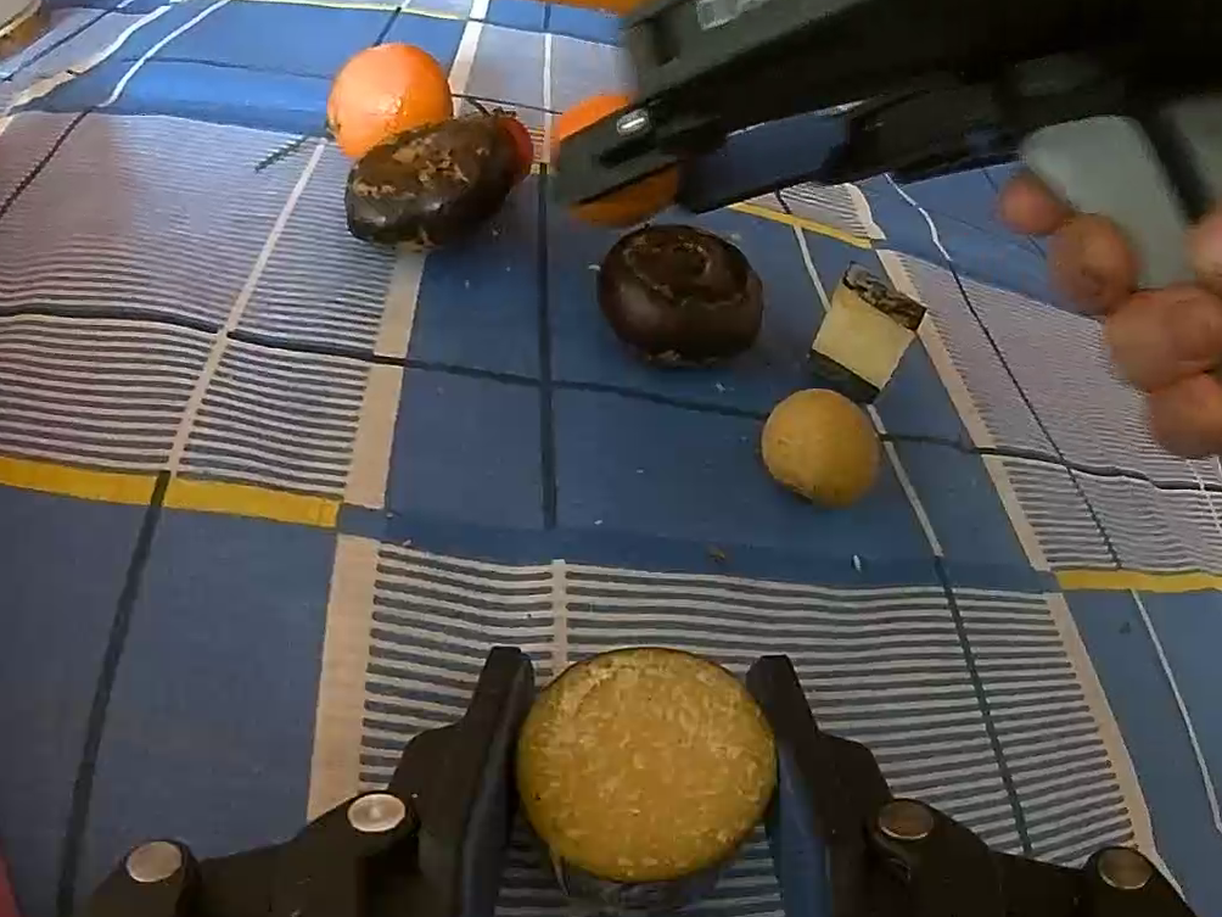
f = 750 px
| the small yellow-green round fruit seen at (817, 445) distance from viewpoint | 16.2 cm |
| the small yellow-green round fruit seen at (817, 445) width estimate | 2.8 cm |
